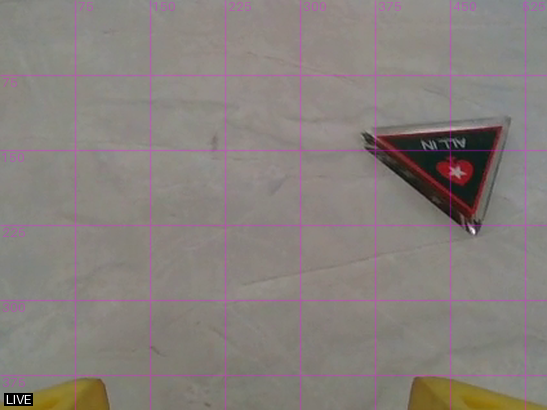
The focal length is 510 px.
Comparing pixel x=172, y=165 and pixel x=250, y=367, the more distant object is pixel x=172, y=165.
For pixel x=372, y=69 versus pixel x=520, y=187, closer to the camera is pixel x=520, y=187.
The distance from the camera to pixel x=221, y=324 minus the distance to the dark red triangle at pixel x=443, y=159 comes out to -41 millimeters.
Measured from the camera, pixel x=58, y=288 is 195 millimeters away.
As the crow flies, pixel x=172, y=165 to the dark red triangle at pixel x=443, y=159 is 123 millimeters.
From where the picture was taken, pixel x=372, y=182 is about 226 millimeters away.
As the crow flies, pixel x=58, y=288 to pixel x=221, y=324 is 68 millimeters.
